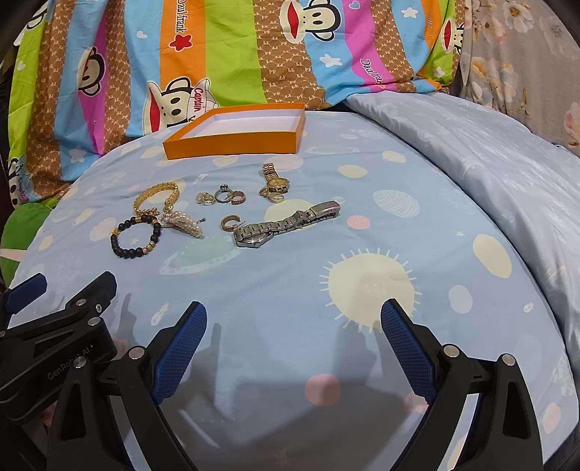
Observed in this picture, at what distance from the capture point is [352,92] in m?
0.495

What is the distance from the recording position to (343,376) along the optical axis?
0.107 m

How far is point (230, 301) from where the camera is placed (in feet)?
0.477

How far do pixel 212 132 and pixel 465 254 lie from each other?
44.3cm

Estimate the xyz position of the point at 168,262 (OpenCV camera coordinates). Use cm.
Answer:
(-9.9, 2.1, 17.1)

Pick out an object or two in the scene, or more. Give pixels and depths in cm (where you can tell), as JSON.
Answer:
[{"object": "gold watch", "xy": [275, 183], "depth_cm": 23.7}, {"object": "pale quilt", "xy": [499, 170]}, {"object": "gold hoop", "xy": [230, 223]}, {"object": "silver watch", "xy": [282, 228], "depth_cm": 18.8}]

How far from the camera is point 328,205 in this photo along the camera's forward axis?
0.646 ft

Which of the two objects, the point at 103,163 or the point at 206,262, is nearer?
the point at 206,262

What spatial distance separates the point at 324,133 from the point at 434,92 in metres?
0.674

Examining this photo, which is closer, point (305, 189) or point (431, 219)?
point (431, 219)

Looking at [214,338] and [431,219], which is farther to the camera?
[431,219]

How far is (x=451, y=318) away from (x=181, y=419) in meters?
0.181

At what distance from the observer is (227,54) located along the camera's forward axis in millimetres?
475

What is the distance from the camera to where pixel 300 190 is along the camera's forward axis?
23.4cm

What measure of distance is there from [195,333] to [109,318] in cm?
10.2

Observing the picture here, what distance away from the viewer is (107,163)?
361 millimetres

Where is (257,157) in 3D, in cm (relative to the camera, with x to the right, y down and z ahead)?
(-4.4, -10.5, 29.6)

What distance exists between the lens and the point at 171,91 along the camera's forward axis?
465 millimetres
